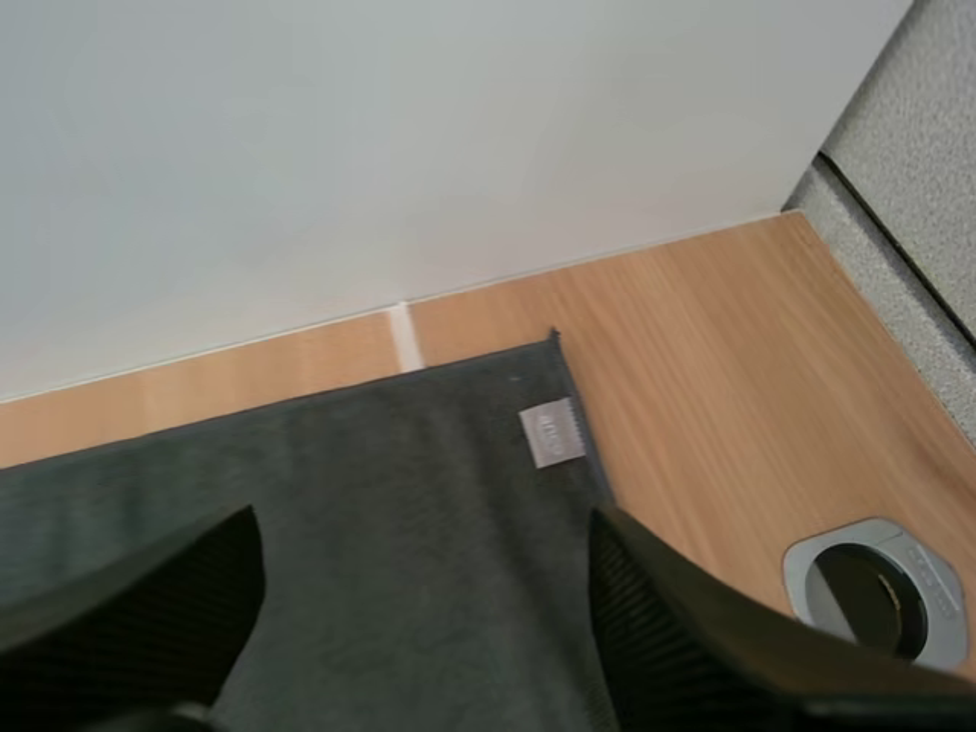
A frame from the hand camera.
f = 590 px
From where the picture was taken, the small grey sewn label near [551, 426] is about 29 cm away.
